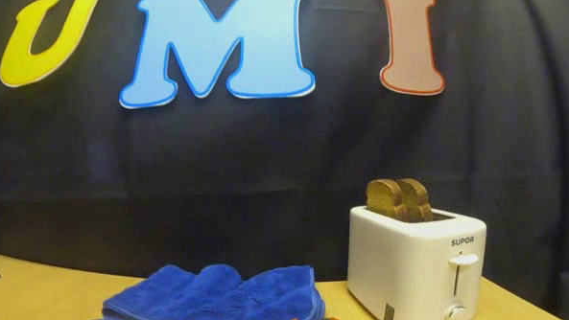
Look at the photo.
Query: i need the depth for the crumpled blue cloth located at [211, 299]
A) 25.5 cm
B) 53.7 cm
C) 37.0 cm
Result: C
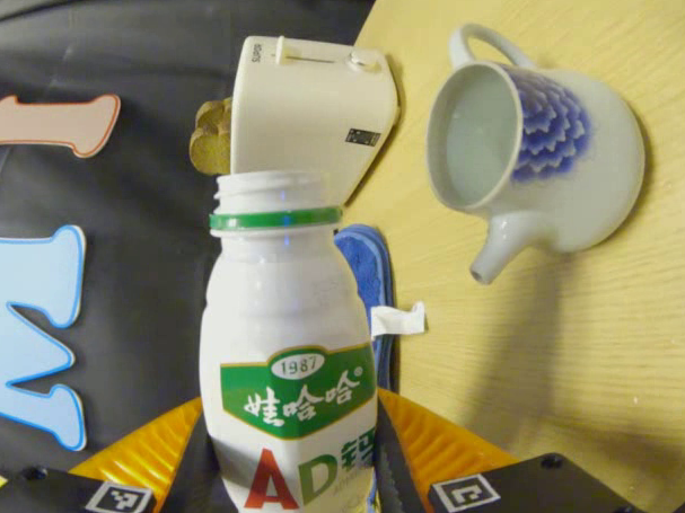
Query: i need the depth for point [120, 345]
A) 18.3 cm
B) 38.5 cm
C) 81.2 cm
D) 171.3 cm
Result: B
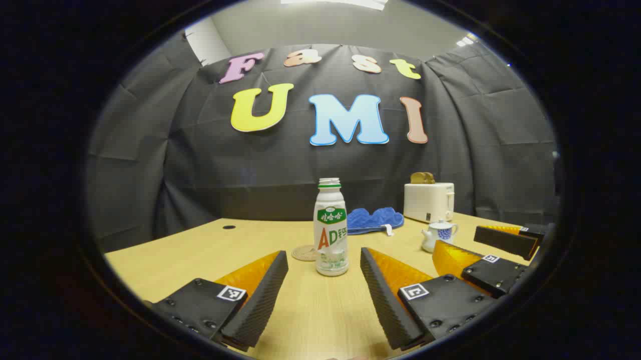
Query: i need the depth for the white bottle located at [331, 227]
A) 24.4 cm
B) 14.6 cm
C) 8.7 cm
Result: A
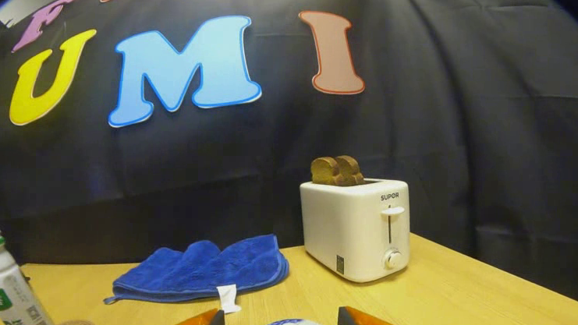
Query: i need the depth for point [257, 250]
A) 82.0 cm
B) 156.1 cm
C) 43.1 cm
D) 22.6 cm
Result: C
